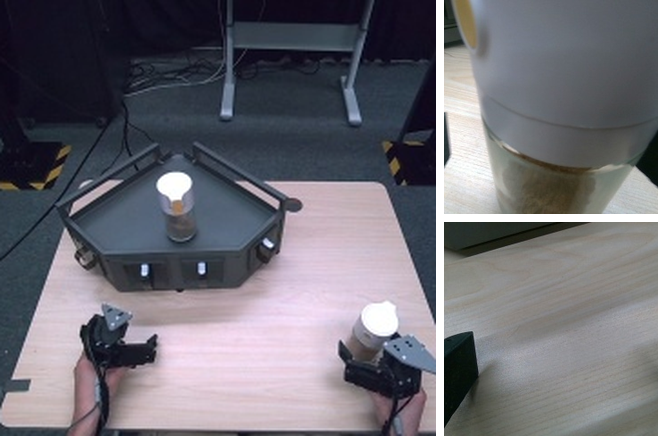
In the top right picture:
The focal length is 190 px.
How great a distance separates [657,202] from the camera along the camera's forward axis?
14.3 centimetres

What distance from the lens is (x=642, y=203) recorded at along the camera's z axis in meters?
0.141

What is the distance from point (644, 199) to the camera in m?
0.143

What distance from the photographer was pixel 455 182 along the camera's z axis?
130 millimetres
